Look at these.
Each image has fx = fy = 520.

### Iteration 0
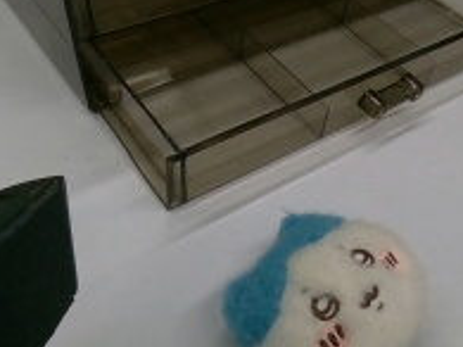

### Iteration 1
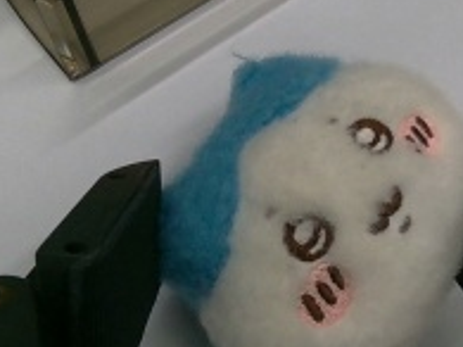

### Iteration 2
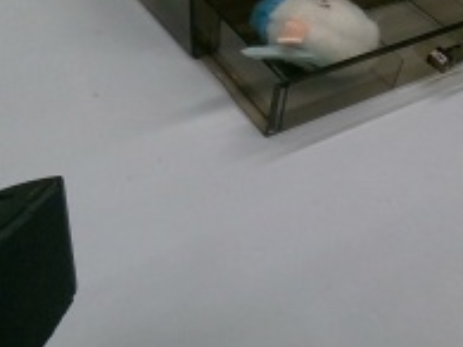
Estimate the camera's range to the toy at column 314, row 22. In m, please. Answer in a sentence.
The camera sees the toy at column 314, row 22 at a depth of 0.226 m.
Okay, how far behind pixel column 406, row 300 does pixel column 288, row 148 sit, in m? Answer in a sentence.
Behind pixel column 406, row 300, at a greater camera distance, sits pixel column 288, row 148, by 0.052 m.
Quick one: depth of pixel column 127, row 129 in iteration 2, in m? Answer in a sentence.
From the lens, pixel column 127, row 129 in iteration 2 is about 0.236 m away.
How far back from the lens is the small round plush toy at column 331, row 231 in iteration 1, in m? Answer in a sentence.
The small round plush toy at column 331, row 231 in iteration 1 sits 0.077 m from the camera.
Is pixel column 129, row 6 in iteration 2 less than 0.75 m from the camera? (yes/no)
Yes.
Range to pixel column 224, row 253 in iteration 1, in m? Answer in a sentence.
Measured from the camera, pixel column 224, row 253 in iteration 1 is 0.079 m away.
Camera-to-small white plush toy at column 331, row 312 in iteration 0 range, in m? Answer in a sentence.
Relative to the camera, the small white plush toy at column 331, row 312 in iteration 0 sits at a depth of 0.142 m.
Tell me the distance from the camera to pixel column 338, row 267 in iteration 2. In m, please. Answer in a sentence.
The distance from the camera to pixel column 338, row 267 in iteration 2 is 0.190 m.
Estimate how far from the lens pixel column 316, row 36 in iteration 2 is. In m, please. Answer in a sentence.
The camera sees pixel column 316, row 36 in iteration 2 at a depth of 0.225 m.
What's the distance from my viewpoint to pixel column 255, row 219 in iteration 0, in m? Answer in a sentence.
The camera is separated from pixel column 255, row 219 in iteration 0 by 0.205 m.
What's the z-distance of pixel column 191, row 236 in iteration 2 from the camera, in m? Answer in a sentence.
In camera coordinates, pixel column 191, row 236 in iteration 2 has a depth of 0.197 m.
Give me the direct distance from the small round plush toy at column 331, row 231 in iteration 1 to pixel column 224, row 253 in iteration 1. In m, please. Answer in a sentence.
A straight line from the small round plush toy at column 331, row 231 in iteration 1 to pixel column 224, row 253 in iteration 1 would be 0.017 m long.
